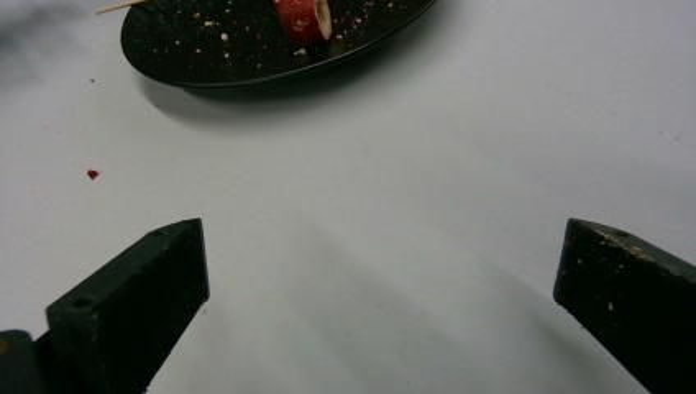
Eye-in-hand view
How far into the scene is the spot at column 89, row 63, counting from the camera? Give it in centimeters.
25.0 centimeters.

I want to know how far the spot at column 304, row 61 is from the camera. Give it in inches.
6.6 inches.

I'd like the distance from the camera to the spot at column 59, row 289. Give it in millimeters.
143 millimeters.

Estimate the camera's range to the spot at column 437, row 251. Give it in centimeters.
12.4 centimeters.

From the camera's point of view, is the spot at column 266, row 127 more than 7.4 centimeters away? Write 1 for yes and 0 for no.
1

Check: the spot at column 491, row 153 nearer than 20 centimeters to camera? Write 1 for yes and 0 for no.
1

